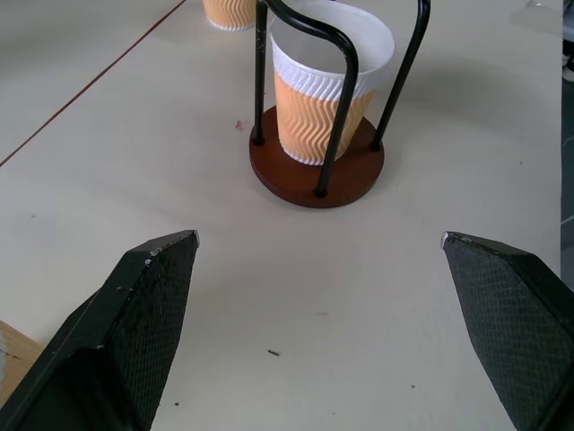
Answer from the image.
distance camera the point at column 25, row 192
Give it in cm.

24 centimetres from the camera.

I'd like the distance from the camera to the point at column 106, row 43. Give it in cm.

Looks like 32 centimetres.

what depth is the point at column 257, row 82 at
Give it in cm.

I'd estimate 22 centimetres.

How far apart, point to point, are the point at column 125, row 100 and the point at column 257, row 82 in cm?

Close to 13 centimetres.

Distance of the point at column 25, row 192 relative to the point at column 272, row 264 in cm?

Just about 18 centimetres.

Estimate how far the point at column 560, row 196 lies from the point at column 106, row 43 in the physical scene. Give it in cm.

41 centimetres

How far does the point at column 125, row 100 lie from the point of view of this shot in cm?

29 centimetres or so.

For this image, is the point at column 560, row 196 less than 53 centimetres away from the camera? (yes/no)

Yes

